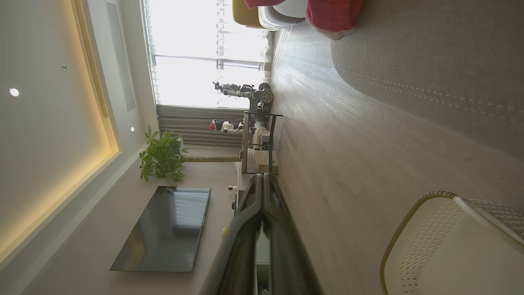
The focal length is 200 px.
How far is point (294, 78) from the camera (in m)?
2.055
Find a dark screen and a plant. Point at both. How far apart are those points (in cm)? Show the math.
Dark screen: pixel (163, 229), depth ≈ 238.6 cm
Plant: pixel (161, 157), depth ≈ 336.0 cm
Offset across the image ≈ 93.7 cm
Depth offset = 336.0 - 238.6 = 97.4 cm
Distance = √(offset across the image² + depth offset²) = √(93.7² + 97.4²) = 135.2 cm
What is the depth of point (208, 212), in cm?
266.2
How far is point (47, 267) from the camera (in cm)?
204.2
